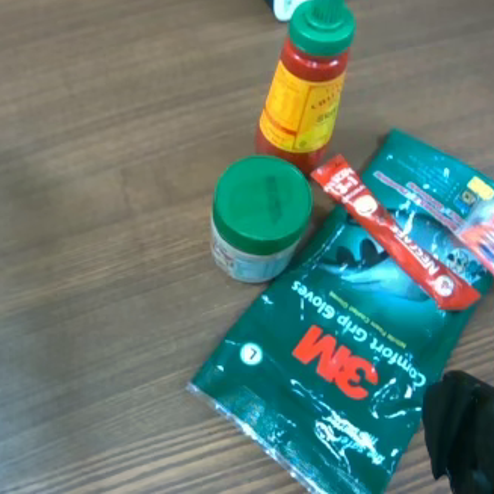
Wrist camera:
Input: Does the green pouch located at (325, 364) fall inside the left half of the frame?
(a) yes
(b) no
Output: b
Input: A caption banner slides in from one edge of the photo. From which edge, bottom or top, must it come to cover the green pouch located at (325, 364) before the green lid located at (260, 200)?
(a) top
(b) bottom
Output: b
